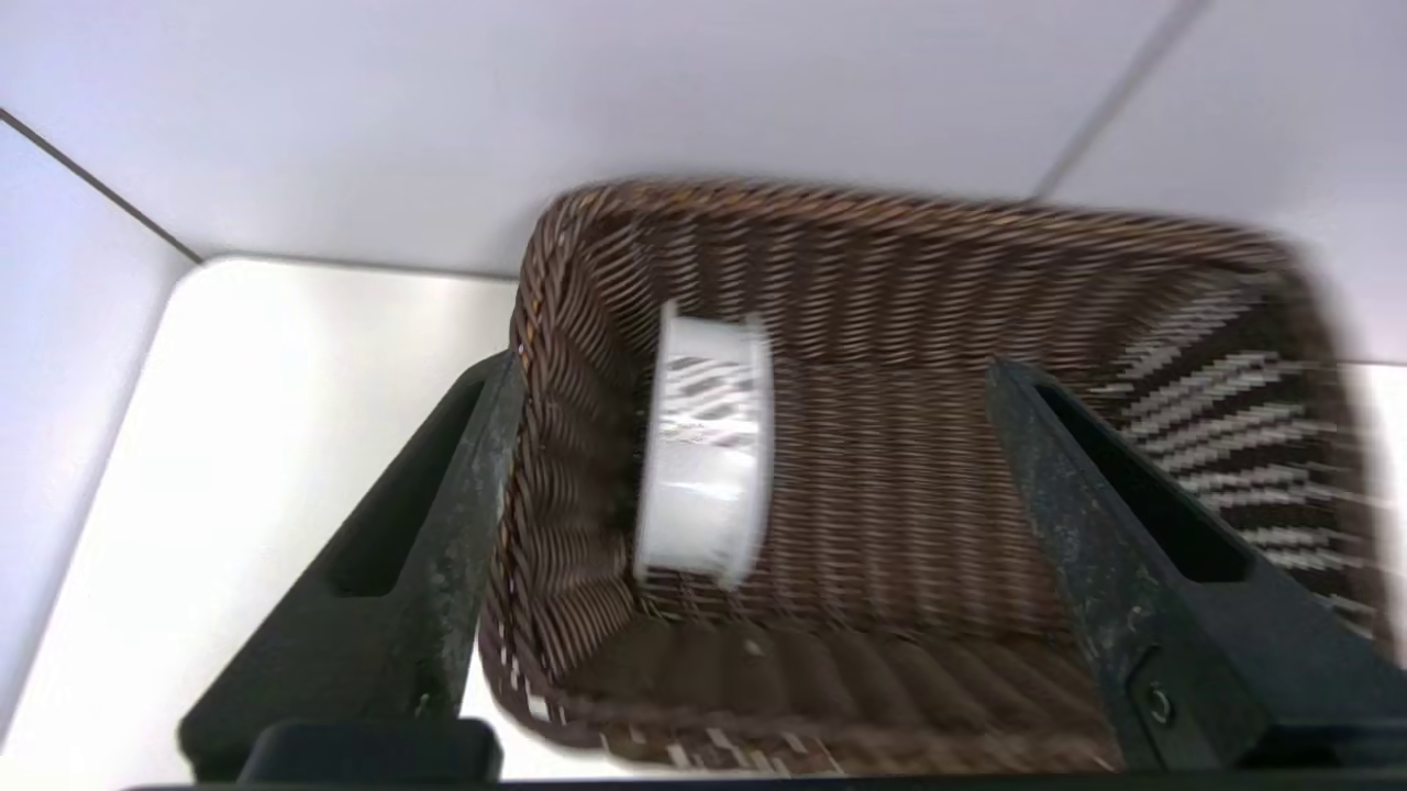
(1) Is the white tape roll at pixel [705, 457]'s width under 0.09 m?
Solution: Yep
